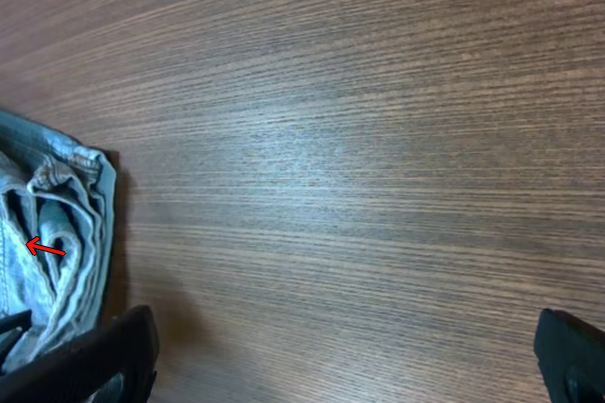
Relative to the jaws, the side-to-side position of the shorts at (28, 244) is 9.0 inches to the left.
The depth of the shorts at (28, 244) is 10.8 inches.
